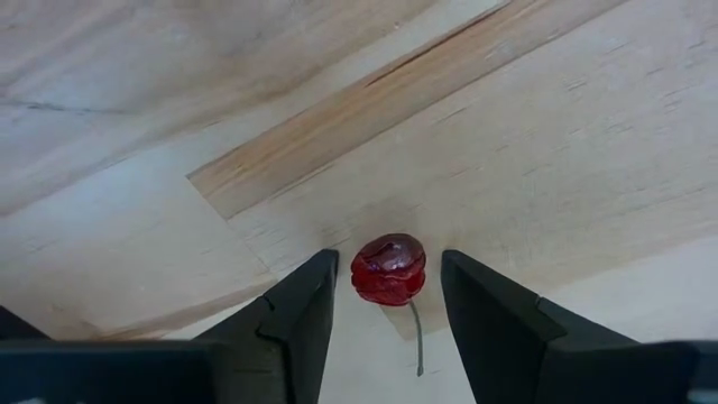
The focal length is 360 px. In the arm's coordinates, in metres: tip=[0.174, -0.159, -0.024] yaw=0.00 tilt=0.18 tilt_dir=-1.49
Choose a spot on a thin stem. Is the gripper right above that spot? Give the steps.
Thin stem: at (420, 336)
Where the gripper would land: (395, 269)
Gap right in the image: about 0.010 m
Gap up in the image: about -0.028 m
Image right, in the arm's axes = (cos(yaw), sin(yaw)) = (cos(0.00), sin(0.00)) = (1.000, 0.000)
Image up, in the arm's axes = (-sin(yaw), cos(yaw)) = (0.000, 1.000)
Move = gap right * image right + gap up * image up = 0.010 * (1.000, 0.000) + (-0.028) * (0.000, 1.000) = (0.010, -0.028) m
Goal = tip + move = (0.174, -0.159) + (0.010, -0.028) = (0.184, -0.187) m
Distance to move = sqrt(0.010^2 + (-0.028)^2) = 0.030 m
Lined up (within 0.02 m)? 0.030 >= 0.02, so no
